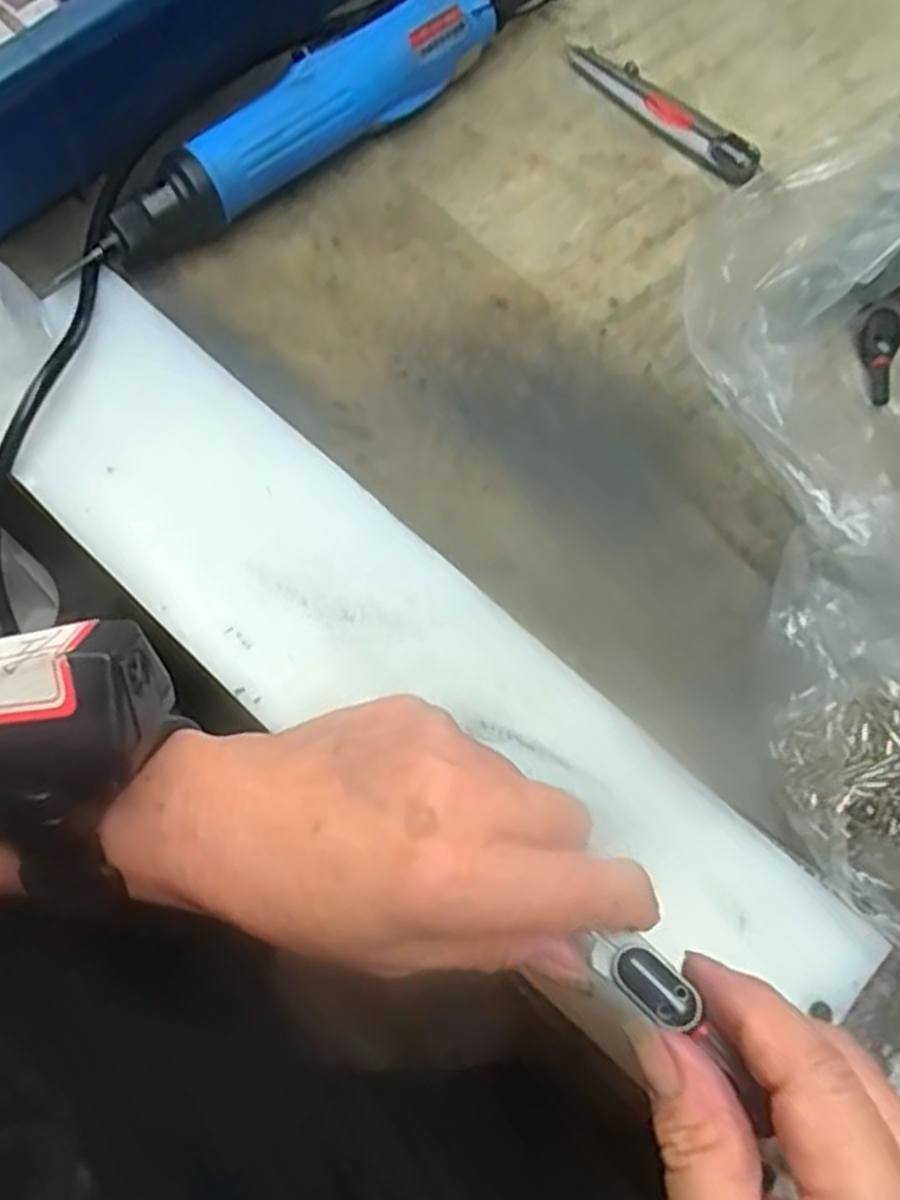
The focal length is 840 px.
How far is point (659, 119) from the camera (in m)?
0.39
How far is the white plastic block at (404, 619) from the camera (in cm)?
31.4
